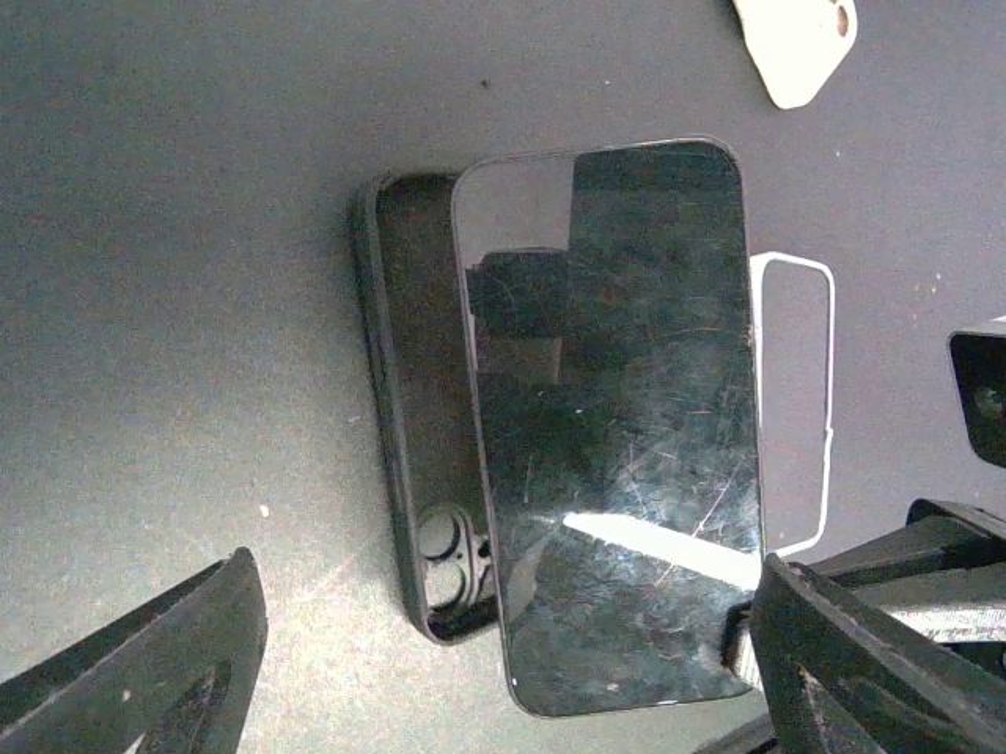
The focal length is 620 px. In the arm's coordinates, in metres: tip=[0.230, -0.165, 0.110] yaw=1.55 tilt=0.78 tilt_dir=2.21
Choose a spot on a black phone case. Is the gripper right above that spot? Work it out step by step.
Black phone case: at (400, 220)
Spot straight below the gripper: (291, 495)
Offset right in the image ≈ 0.031 m
Offset up in the image ≈ 0.083 m
Image right, in the arm's axes = (cos(yaw), sin(yaw)) = (cos(1.55), sin(1.55)) = (0.021, 1.000)
Image up, in the arm's axes = (-sin(yaw), cos(yaw)) = (-1.000, 0.021)
Move = offset right · image right + offset up · image up = 0.031 · (0.021, 1.000) + 0.083 · (-1.000, 0.021) = (-0.082, 0.033) m
Goal = tip + move = (0.230, -0.165) + (-0.082, 0.033) = (0.148, -0.132) m
Length of the move = √((-0.082)² + 0.033²) = 0.088 m
Lined up (within 0.02 m)? 0.088 ≥ 0.02, so no
